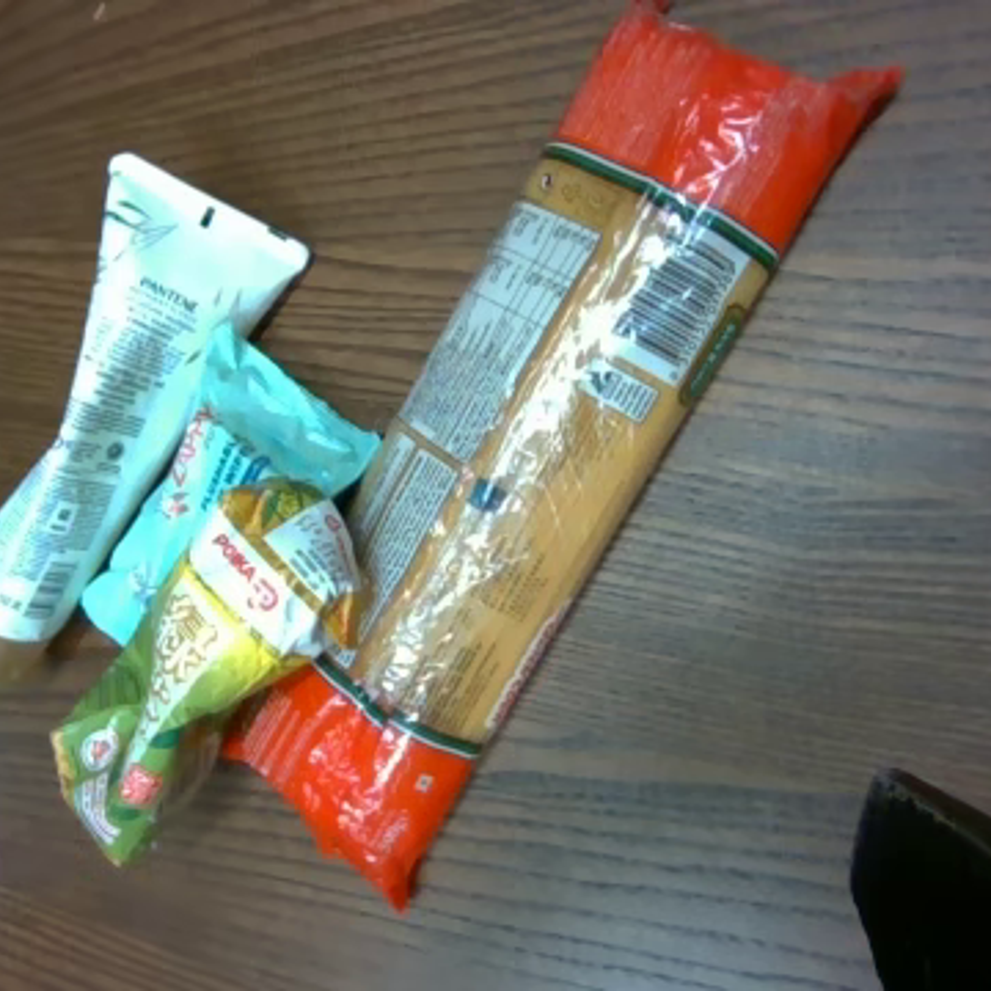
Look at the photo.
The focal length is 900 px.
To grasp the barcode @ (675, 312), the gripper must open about 2.2 centimeters.
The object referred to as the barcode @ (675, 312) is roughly 4.1 centimeters long.
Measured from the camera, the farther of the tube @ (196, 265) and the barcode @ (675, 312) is the tube.
